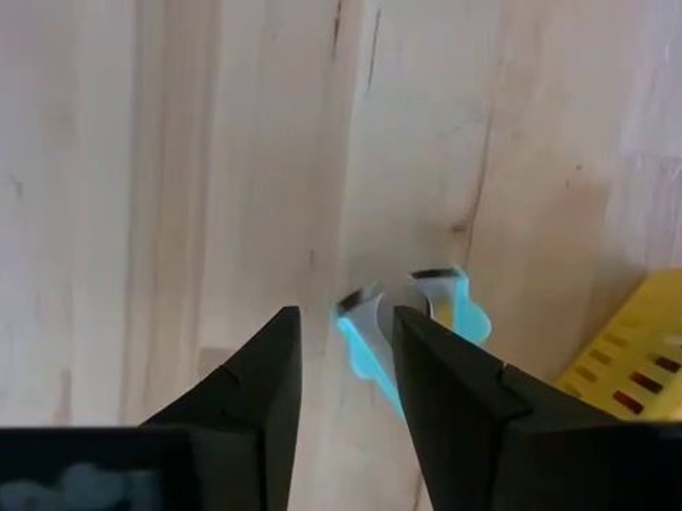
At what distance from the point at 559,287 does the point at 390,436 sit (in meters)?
0.079

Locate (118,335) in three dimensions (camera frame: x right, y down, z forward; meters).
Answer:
(-0.076, 0.027, 0.152)

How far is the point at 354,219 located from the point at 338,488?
9.8 centimetres

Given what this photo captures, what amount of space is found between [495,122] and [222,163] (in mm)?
89

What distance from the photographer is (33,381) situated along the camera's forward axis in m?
0.152

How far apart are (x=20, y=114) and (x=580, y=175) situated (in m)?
0.183

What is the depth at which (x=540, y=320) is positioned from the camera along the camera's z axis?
0.539 feet

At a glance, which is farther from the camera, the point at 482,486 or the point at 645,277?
the point at 645,277

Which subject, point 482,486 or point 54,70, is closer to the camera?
point 482,486

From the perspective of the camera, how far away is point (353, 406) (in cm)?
16.3

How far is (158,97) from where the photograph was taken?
142 mm

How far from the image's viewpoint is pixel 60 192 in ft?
0.472

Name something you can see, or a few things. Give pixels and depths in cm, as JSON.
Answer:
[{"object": "cyan stapler remover", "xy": [465, 314], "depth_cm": 15.7}]

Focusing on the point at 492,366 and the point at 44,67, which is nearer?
the point at 492,366

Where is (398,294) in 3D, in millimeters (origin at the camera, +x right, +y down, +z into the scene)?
(19, 13, 158)

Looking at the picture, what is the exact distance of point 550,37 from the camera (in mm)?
150

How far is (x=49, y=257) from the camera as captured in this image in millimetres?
147

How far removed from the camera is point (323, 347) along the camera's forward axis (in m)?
0.159
